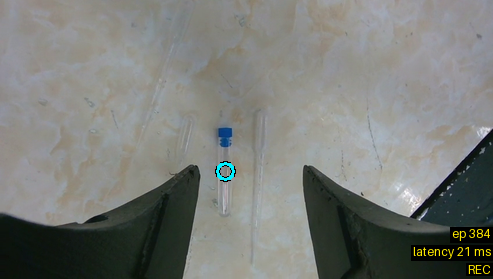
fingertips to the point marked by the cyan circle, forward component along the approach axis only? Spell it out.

Five centimetres

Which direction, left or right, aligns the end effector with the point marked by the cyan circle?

Left

